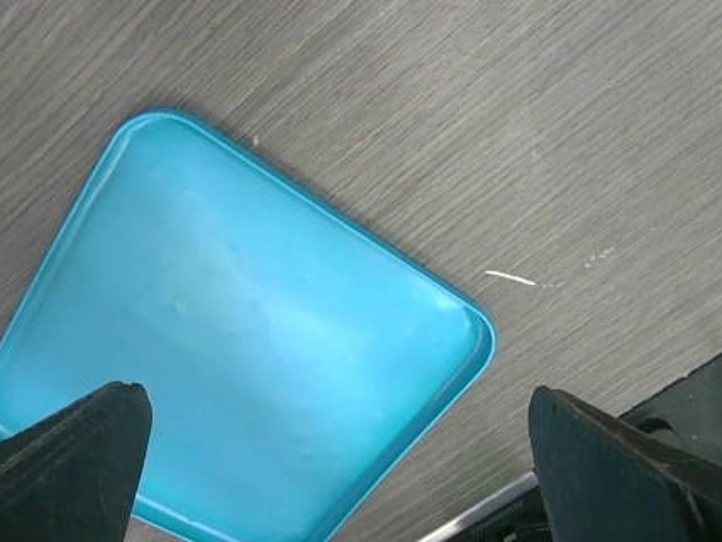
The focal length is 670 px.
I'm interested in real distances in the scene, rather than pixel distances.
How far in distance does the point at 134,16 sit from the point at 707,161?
0.235m

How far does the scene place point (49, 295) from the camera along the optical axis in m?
0.287

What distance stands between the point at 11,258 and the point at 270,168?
4.63 inches

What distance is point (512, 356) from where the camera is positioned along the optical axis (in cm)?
31.3

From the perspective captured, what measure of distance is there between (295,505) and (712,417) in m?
0.218

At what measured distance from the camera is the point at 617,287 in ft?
0.992

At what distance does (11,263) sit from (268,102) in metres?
0.130

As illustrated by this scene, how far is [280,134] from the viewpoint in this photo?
267 millimetres

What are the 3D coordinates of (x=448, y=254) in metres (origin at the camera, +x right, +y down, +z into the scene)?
(0.038, -0.007, 0.291)

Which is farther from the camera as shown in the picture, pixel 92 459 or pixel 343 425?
pixel 343 425

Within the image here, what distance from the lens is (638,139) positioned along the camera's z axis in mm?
276

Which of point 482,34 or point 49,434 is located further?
point 482,34

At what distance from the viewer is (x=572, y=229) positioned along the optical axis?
0.953 feet

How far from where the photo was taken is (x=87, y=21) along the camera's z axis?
0.808 ft

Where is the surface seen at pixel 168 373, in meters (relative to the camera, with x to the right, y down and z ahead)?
(-0.089, 0.048, 0.306)

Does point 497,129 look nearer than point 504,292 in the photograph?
Yes

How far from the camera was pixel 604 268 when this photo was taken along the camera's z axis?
0.299 metres
